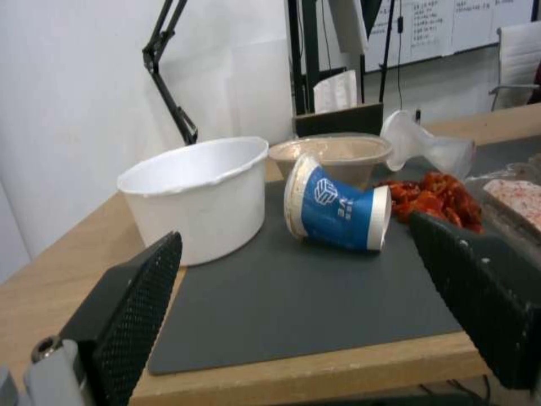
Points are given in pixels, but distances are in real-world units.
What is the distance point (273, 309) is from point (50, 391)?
23.5 cm

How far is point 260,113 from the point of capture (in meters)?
0.776

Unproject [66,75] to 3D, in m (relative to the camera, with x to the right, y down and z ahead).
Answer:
(-0.592, -0.291, 0.795)

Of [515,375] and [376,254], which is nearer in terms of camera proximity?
[515,375]

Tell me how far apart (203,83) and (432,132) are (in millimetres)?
643

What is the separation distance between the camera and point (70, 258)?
18.40 inches

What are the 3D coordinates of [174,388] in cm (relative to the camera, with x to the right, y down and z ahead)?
(-8.1, 11.7, 23.7)

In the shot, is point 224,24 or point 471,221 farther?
point 224,24

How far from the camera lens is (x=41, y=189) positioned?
89.9 cm

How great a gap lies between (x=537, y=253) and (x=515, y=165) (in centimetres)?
18.9

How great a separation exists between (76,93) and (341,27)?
126.2 centimetres

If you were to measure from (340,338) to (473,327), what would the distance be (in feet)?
0.541

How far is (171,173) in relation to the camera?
0.507m

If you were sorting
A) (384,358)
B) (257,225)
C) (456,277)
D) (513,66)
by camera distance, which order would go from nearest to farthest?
1. (456,277)
2. (384,358)
3. (257,225)
4. (513,66)

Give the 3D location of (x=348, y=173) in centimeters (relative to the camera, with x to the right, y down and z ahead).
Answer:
(11.6, -3.7, 40.0)

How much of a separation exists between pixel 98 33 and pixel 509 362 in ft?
3.163

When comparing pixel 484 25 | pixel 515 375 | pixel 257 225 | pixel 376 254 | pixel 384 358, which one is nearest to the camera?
pixel 515 375

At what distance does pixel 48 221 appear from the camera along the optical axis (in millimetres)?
934

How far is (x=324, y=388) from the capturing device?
0.221 metres

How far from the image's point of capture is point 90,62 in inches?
30.90

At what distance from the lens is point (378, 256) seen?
32.1 centimetres

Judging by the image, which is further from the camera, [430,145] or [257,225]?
[430,145]

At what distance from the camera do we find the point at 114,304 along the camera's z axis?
0.078m
